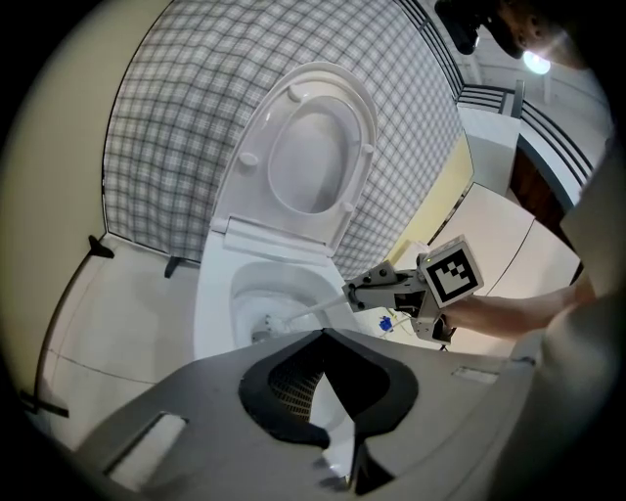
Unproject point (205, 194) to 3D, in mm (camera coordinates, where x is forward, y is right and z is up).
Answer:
(498, -445, 236)

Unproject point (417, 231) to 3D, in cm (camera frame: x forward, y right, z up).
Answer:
(125.6, 97.7, 20.1)

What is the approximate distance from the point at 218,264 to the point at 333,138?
44.4 cm

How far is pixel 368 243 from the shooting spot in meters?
1.046

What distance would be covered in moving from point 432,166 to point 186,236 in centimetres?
159.0

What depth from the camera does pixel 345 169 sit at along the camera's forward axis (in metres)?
0.417

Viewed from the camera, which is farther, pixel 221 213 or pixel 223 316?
pixel 221 213

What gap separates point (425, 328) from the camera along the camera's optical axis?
0.179 metres

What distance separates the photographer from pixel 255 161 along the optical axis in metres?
0.274

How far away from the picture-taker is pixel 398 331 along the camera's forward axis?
3.519 feet

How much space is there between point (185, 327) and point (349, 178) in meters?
0.807

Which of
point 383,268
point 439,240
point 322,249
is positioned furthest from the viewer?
point 439,240

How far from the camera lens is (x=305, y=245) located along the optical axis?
437 mm

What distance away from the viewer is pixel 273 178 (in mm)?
363

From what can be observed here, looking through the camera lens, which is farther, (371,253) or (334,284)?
(371,253)

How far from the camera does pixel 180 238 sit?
0.540 metres

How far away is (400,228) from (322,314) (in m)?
1.028

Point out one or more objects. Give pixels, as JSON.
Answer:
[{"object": "brush handle", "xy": [324, 306]}]
